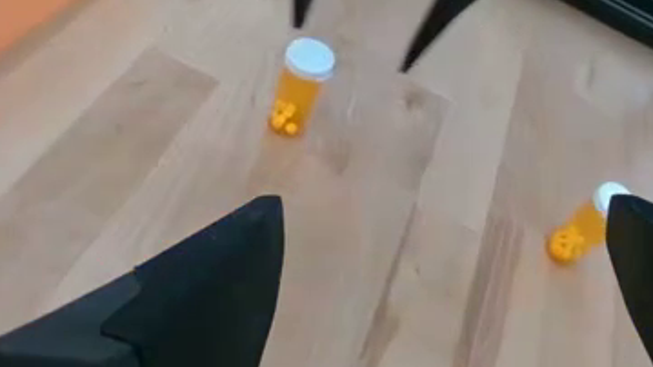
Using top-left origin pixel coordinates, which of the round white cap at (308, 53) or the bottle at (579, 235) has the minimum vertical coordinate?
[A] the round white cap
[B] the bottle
[A] the round white cap

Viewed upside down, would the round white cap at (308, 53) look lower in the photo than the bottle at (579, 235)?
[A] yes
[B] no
[A] yes

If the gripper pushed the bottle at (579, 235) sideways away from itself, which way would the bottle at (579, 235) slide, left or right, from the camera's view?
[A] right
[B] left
[A] right

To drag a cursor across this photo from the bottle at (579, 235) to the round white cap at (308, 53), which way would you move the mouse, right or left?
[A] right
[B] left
[B] left

